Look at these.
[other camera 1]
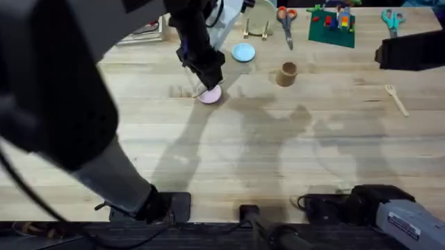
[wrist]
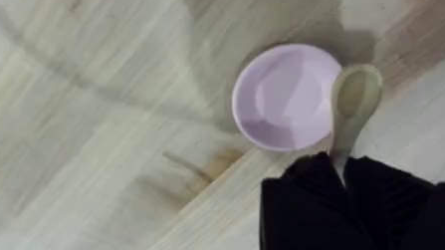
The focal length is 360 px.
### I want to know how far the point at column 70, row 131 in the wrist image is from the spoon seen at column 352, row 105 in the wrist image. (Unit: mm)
187

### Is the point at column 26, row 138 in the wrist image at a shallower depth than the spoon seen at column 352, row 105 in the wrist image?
no

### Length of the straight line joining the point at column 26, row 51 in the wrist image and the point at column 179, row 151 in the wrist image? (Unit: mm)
113

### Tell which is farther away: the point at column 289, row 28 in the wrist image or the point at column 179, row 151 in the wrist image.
point at column 179, row 151 in the wrist image

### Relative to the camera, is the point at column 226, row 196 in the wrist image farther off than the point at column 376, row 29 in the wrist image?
yes

